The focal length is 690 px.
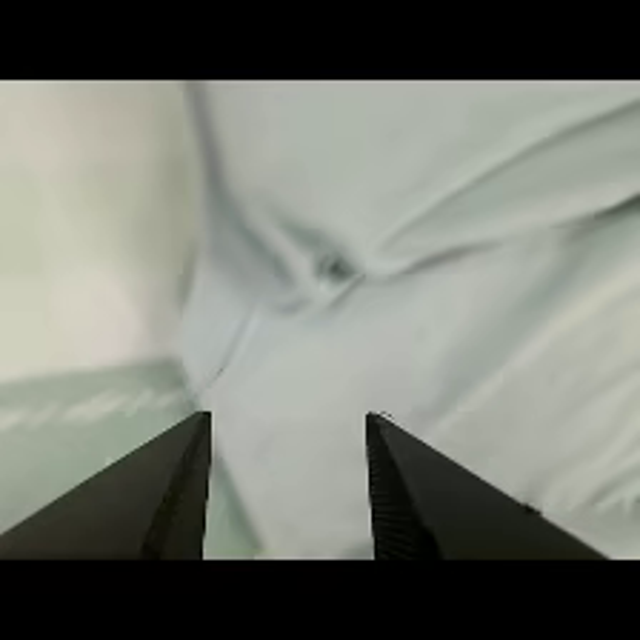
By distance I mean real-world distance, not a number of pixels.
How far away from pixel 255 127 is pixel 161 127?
0.030 metres

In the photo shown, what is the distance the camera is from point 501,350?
1.020 ft

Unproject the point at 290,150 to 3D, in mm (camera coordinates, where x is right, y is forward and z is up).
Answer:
(-3, 230, 61)

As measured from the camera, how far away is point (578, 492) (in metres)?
0.385

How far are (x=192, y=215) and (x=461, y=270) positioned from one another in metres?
0.114

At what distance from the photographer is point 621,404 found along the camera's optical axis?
35.7 cm

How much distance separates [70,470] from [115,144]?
0.441 feet

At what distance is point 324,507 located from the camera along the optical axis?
33.1cm

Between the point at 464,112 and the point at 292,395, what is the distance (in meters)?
0.130

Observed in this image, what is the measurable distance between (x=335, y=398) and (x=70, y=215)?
0.442 feet

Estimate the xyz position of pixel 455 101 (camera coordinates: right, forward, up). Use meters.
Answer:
(0.055, 0.239, 0.080)

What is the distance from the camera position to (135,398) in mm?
267

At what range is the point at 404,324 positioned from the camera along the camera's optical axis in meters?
0.287

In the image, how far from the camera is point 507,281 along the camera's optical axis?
11.48 inches

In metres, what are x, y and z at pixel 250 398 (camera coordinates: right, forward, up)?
(-0.020, 0.283, -0.028)

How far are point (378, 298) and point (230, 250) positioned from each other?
0.219ft

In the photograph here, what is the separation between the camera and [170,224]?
233 millimetres

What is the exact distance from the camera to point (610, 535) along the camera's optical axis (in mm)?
418
